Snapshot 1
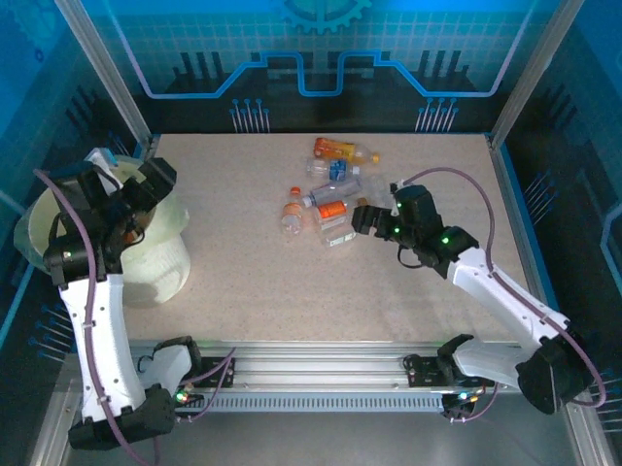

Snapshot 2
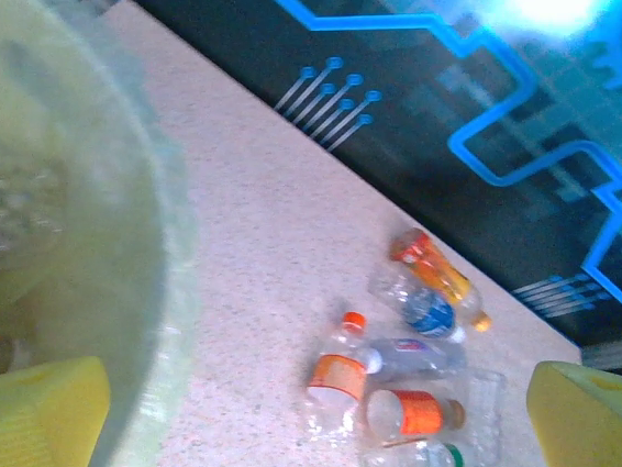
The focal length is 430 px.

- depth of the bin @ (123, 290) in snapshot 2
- Roughly 17.2 cm
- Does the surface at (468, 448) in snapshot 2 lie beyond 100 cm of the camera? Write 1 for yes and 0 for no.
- 0
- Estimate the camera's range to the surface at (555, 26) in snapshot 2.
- Roughly 48.3 cm
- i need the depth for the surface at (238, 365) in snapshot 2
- Roughly 47.7 cm
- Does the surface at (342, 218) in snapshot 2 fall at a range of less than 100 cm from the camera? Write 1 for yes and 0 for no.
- 1
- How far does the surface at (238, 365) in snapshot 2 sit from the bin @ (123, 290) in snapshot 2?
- Roughly 32.8 cm
